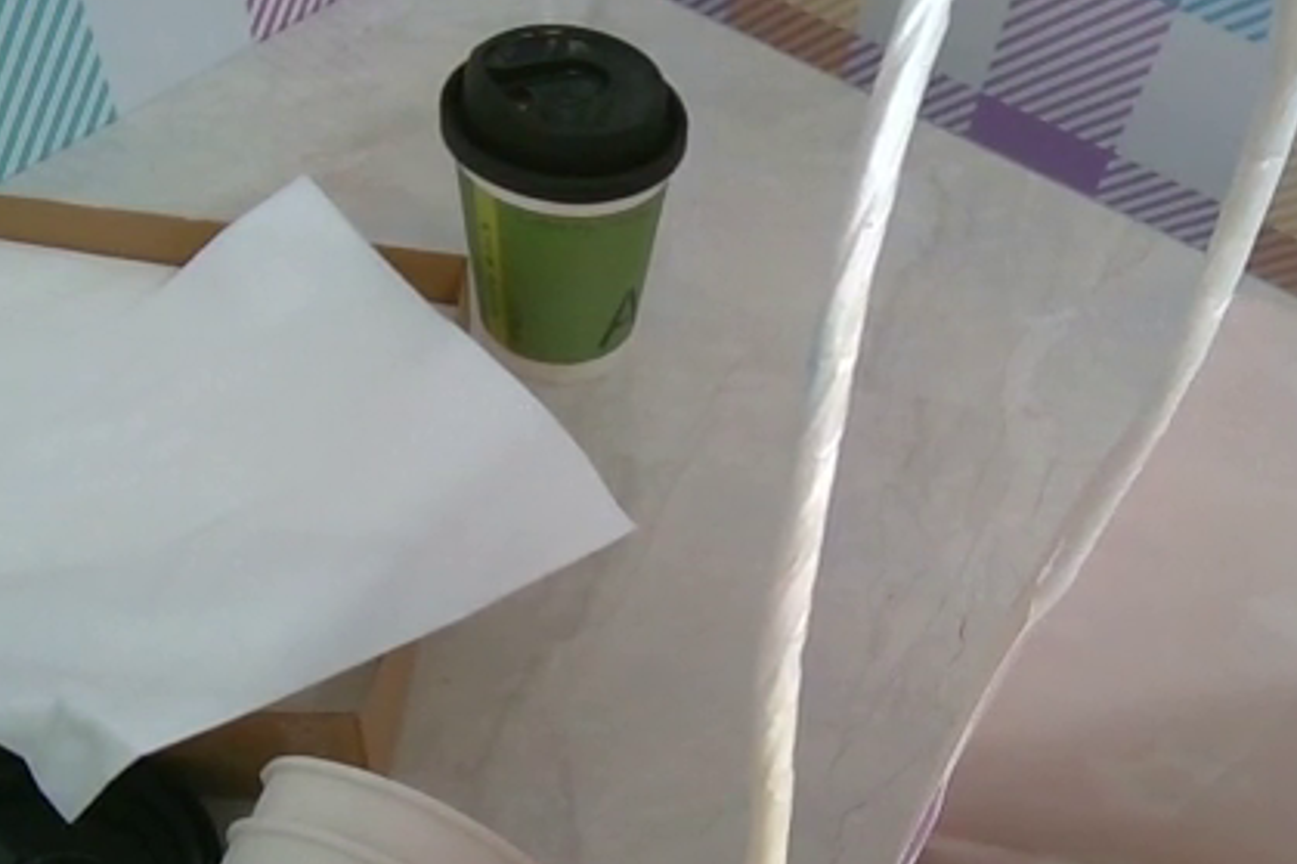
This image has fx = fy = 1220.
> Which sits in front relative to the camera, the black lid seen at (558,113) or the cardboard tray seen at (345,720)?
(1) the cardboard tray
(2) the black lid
1
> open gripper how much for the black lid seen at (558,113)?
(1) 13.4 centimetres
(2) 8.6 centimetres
2
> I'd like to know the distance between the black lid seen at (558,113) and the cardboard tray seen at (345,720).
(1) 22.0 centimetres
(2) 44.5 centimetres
1
